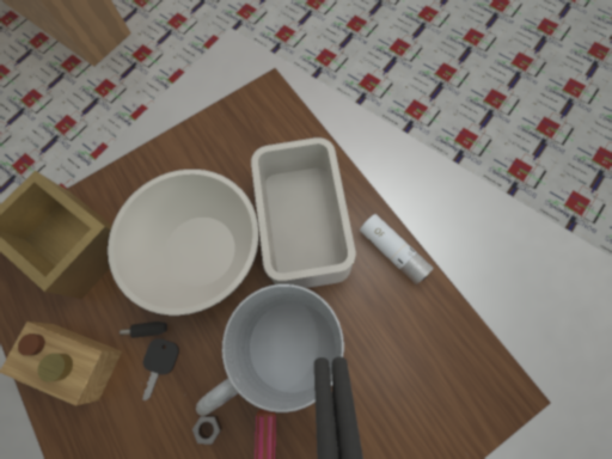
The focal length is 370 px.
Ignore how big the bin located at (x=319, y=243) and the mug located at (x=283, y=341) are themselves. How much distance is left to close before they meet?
Around 0.9 cm
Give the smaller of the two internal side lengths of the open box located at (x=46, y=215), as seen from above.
Around 5.1 cm
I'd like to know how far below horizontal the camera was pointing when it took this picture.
Around 72°
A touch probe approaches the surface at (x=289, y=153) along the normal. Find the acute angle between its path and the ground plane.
Around 2°
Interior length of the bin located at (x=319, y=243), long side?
Around 11.0 cm
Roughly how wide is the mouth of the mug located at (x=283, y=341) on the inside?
Around 7.8 cm
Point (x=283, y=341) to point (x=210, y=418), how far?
Around 8.3 cm
